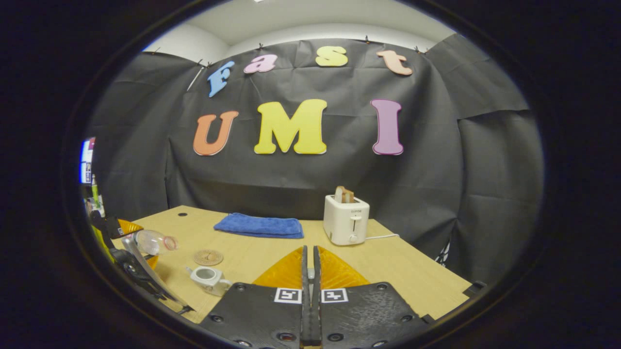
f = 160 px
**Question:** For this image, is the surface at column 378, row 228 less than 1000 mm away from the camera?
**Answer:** Yes.

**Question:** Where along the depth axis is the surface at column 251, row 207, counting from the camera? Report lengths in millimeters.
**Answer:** Around 826 mm.

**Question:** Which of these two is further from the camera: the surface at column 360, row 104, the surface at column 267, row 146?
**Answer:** My answer is the surface at column 267, row 146.

